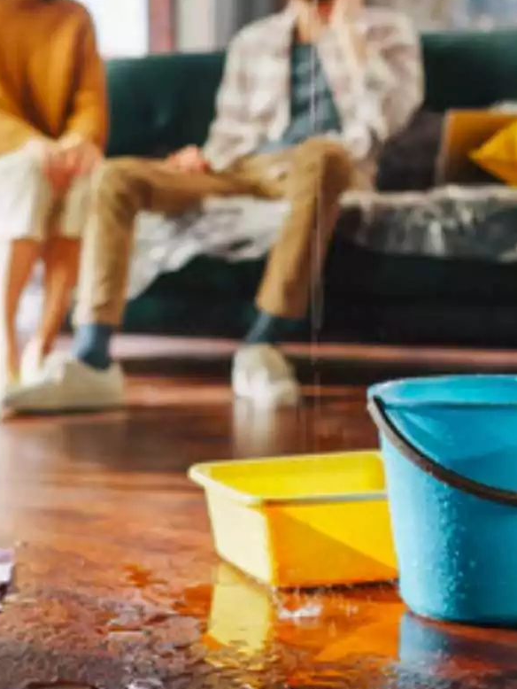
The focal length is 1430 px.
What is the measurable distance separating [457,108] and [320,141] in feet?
1.18

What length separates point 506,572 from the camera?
49.7 inches

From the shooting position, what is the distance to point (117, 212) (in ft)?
9.88

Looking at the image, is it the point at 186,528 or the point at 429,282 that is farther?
the point at 429,282

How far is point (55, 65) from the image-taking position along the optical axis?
3.03 metres

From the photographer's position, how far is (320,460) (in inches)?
64.4

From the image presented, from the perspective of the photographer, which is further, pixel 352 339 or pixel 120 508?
pixel 352 339

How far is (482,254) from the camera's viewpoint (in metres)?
2.93

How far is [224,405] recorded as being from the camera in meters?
2.82

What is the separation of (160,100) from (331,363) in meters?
0.72

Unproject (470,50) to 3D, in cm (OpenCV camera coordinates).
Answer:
(48, -66, 322)

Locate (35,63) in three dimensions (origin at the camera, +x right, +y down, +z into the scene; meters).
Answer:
(-0.47, -0.60, 3.03)

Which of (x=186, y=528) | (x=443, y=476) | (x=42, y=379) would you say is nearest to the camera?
(x=443, y=476)

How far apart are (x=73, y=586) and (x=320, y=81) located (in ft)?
6.00

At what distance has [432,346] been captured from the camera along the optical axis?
300 cm

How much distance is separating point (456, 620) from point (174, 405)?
1.56 m

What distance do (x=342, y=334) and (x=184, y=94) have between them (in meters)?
0.66

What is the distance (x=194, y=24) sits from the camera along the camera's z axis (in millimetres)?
3164

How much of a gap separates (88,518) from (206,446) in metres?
0.56

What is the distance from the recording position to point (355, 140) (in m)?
3.05

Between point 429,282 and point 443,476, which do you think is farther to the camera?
point 429,282

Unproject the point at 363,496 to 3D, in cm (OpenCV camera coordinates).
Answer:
(10, 15, 143)

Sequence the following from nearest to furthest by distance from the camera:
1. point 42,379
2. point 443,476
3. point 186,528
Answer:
1. point 443,476
2. point 186,528
3. point 42,379
